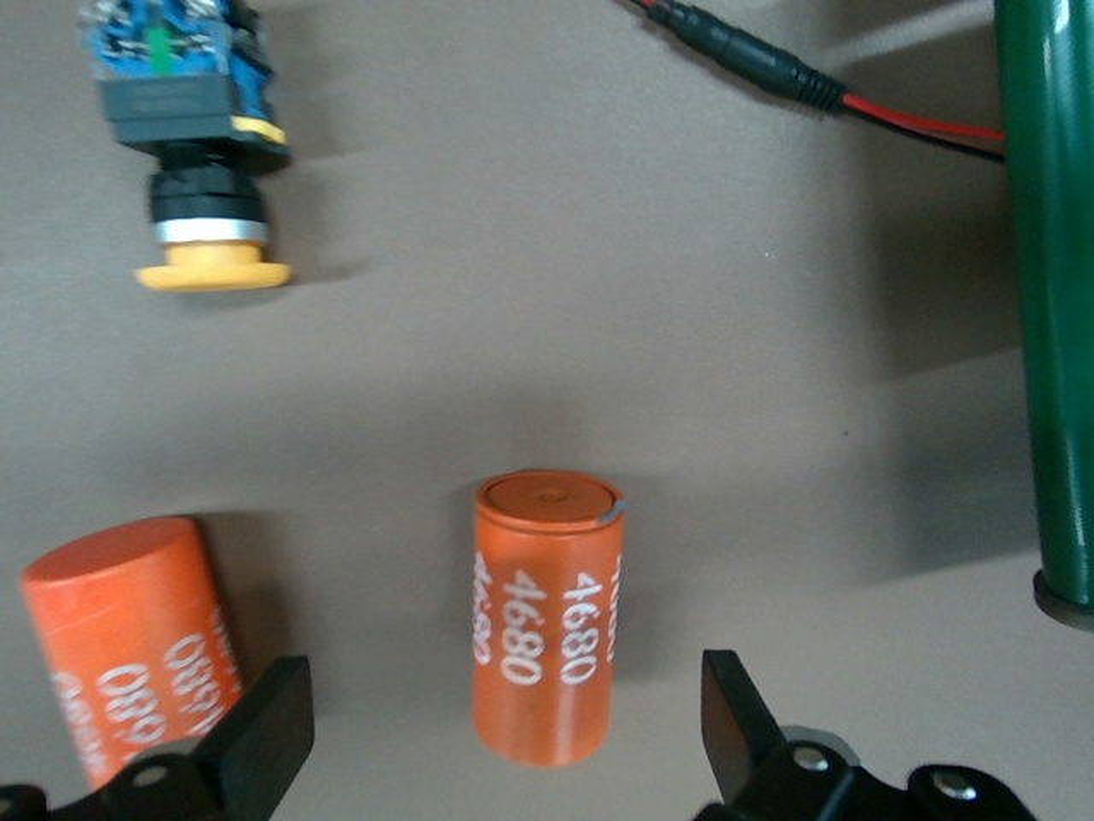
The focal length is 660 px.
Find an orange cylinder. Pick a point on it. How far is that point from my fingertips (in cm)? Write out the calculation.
Where the fingertips would meet: pixel (510, 668), depth ≈ 16.4 cm
Orange cylinder: pixel (549, 525), depth ≈ 17.8 cm
Forward = object depth - fingertip depth = 17.8 - 16.4 = 1.4 cm
Right of the fingertips ≈ 1.0 cm
Down from the fingertips ≈ -3.3 cm
Distance = sqrt(forward^2 + right^2 + down^2) = sqrt(1.4^2 + 1.0^2 + (-3.3)^2) = 3.7 cm
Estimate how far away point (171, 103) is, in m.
0.169
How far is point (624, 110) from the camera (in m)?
0.192
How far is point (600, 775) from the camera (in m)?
0.249
